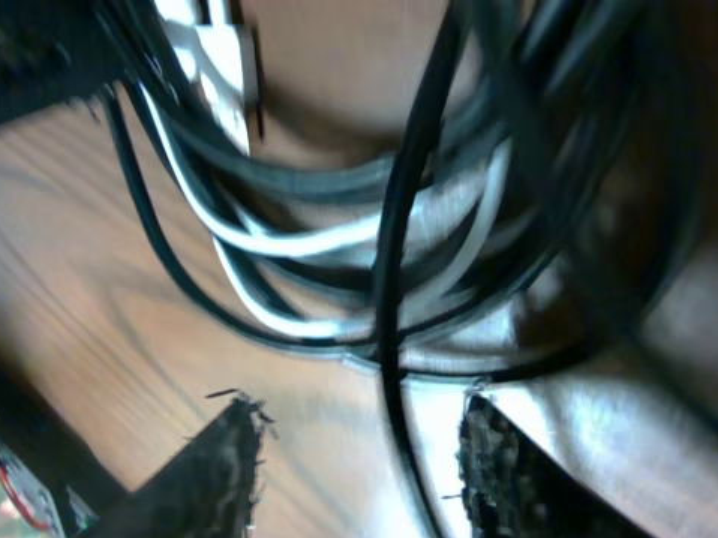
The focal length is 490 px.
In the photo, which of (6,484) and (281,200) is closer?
(281,200)

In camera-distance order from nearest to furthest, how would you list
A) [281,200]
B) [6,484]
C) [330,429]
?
[281,200] < [330,429] < [6,484]

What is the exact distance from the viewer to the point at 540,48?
0.241 ft

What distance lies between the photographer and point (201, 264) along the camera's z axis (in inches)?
6.02

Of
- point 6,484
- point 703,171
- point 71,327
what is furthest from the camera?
point 6,484

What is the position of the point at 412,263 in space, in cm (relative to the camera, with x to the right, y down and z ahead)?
(1.1, -0.1, 10.4)

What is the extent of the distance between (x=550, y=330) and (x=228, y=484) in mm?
66

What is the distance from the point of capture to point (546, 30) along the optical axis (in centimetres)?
7.2

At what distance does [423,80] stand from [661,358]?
64 millimetres

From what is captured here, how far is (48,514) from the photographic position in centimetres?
30.7

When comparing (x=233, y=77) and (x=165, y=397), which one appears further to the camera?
(x=165, y=397)

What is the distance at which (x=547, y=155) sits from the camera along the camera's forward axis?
0.261ft

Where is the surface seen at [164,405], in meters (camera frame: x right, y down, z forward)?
(-0.086, 0.060, 0.211)

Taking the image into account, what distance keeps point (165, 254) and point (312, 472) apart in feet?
0.287

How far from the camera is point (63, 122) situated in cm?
16.7

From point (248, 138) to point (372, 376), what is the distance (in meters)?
0.068

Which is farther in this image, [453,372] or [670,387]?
[453,372]

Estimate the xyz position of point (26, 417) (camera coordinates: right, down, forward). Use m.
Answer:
(-0.231, 0.103, 0.329)

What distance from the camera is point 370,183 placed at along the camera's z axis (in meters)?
0.102

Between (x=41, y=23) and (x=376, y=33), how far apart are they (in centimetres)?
7.3

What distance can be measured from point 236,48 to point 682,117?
0.086 m

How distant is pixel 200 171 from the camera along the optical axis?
0.125 meters

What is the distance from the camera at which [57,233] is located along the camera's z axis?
20.6 centimetres
